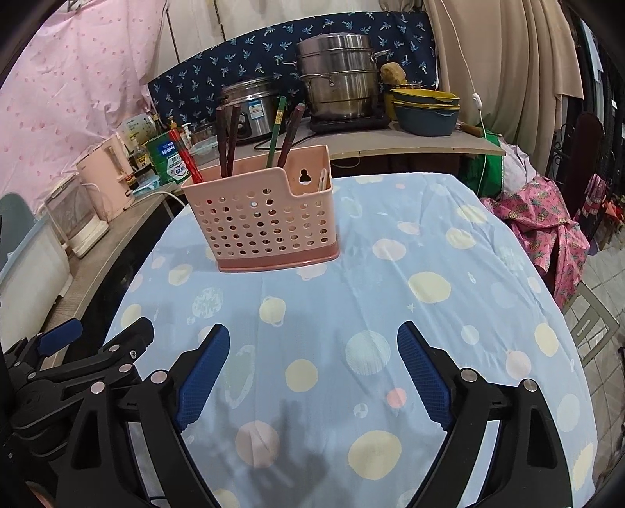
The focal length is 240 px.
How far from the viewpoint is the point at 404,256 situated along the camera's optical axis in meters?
0.309

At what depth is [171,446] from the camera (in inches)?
1.63

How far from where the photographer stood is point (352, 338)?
239 millimetres

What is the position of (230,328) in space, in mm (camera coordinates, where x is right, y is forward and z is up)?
(-101, 272, -79)

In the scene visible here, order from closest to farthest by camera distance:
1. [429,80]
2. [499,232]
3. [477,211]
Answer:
[499,232]
[477,211]
[429,80]

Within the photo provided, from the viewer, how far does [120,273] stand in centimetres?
53.1

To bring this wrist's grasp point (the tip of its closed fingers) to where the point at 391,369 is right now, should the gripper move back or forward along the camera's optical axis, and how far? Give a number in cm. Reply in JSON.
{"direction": "forward", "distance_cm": 7.9}

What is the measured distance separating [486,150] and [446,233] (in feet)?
1.548

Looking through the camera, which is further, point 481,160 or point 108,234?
point 481,160

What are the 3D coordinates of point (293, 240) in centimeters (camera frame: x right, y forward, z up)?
(-2.7, 30.9, 2.8)

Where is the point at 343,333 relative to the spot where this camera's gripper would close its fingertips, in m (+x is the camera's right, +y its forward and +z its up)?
(0.029, 0.116, -0.038)

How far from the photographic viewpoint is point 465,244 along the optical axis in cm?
30.9

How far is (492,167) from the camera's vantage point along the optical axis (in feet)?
2.103

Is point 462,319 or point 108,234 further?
point 108,234

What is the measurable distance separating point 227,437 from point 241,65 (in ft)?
4.173

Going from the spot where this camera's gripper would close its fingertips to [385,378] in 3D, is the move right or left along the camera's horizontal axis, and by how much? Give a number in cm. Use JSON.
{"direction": "right", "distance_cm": 6.6}

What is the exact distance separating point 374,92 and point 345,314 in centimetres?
78.6

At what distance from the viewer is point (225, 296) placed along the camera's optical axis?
1.013 ft

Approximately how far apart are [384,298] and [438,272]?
0.084 metres

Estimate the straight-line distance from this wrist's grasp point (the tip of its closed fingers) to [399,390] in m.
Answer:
0.129

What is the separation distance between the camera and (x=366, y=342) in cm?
23.4

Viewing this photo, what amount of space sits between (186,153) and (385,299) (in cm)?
32.0

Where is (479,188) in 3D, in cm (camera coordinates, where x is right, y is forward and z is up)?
(61.5, 71.8, 27.4)

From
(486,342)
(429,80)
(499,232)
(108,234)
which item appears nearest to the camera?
(486,342)

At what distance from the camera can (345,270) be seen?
0.308 meters

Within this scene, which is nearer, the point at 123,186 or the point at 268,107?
the point at 123,186

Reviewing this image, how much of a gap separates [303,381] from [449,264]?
0.761ft
